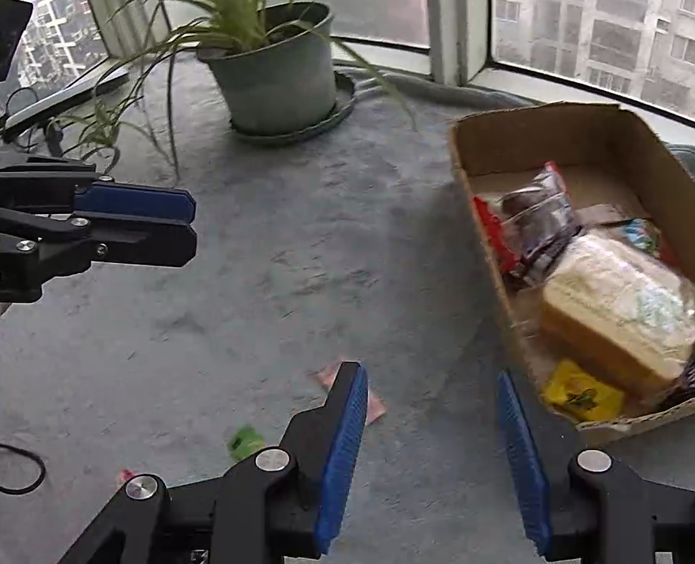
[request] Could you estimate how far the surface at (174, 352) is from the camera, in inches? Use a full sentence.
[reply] Along the camera's viewing axis, the surface at (174, 352) is 12.7in out.
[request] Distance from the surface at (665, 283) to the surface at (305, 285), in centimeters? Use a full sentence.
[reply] A string stretched from the surface at (305, 285) to the surface at (665, 283) would measure 25.4cm.
